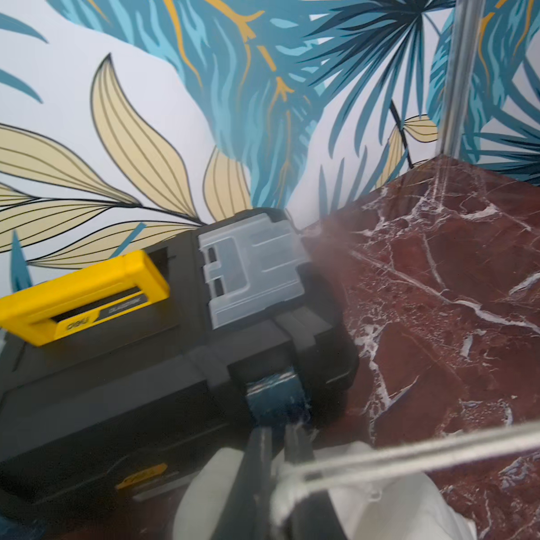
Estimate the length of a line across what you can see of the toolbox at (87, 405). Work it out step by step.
Actual size ≈ 18.8 cm
Edge pixels: (43, 284), (119, 492)
Size in pixels = √((119 - 43)² + (492 - 284)²) = 221 px
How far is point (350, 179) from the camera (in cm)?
64.7
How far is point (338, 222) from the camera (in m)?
0.61
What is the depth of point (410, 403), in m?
0.35
